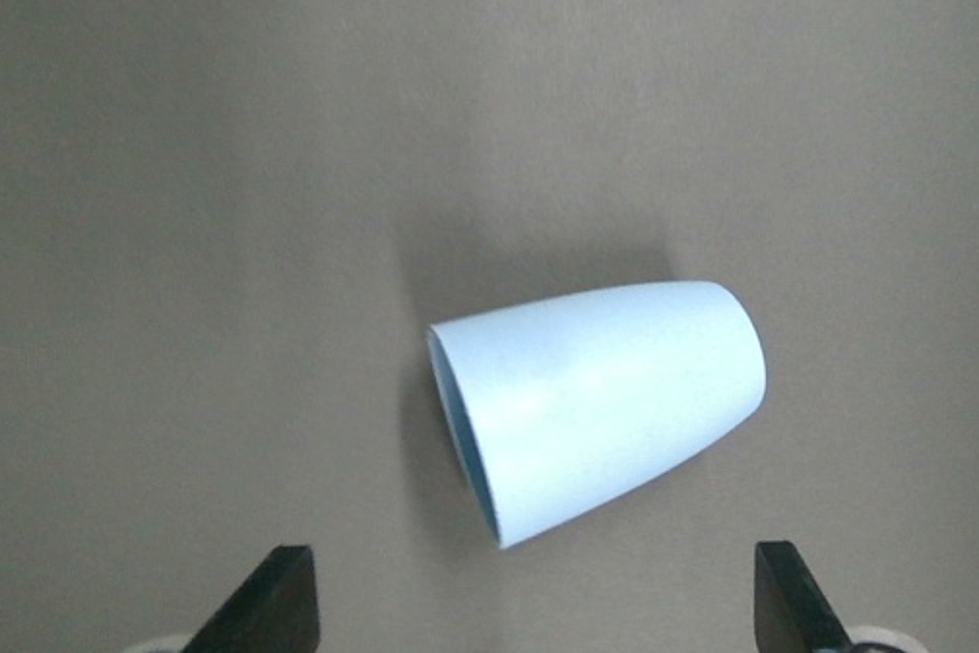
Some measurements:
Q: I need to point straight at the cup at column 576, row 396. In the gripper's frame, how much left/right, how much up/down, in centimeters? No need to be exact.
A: right 1 cm, up 3 cm
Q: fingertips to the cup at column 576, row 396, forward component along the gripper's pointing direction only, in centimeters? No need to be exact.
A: approx. 7 cm
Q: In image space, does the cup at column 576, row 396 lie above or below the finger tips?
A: above
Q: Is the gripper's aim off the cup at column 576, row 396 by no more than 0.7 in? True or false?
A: false
